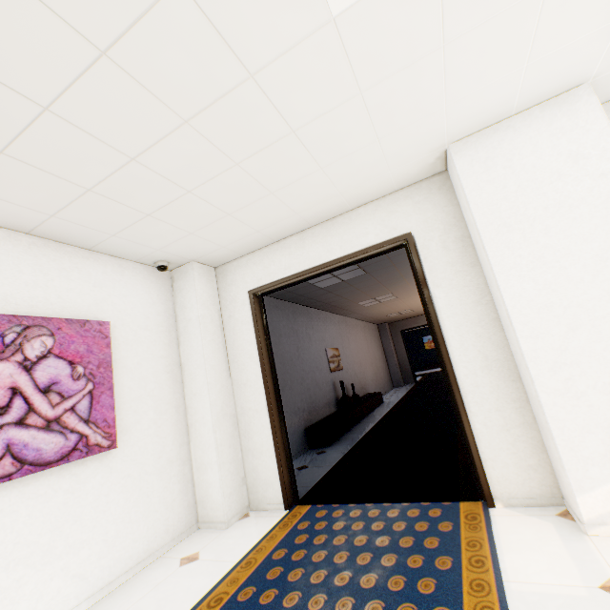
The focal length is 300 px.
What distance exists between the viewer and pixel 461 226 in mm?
2889

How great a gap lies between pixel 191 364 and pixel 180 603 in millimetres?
2098

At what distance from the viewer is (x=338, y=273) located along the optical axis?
18.1ft

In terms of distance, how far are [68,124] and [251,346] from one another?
2.64 meters

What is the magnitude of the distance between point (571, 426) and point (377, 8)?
9.10 ft

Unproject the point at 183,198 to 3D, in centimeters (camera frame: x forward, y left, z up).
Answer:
(261, 104, 91)

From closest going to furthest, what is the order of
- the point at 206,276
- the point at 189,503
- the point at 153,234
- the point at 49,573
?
the point at 49,573, the point at 153,234, the point at 189,503, the point at 206,276

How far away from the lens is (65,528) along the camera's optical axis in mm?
2326

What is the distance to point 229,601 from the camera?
2035 millimetres

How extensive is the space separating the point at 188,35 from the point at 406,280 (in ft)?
21.2

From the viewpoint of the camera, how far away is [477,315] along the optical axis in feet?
9.02

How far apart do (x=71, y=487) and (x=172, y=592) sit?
3.68ft

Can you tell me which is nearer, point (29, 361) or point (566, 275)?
point (566, 275)

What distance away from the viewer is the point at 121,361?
307cm

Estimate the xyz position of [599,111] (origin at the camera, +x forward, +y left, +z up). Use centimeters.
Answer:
(221, -213, 141)

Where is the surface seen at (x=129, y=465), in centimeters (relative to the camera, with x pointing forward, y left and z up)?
(286, 165, -151)

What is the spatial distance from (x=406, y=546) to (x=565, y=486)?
1.20 metres

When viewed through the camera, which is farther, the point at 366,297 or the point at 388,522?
the point at 366,297

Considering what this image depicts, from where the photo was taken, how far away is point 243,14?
1.42 metres

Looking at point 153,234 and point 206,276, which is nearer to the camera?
point 153,234

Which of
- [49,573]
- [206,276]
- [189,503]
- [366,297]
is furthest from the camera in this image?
[366,297]

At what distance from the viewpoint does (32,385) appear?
2344 mm

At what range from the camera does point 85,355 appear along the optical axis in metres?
2.73
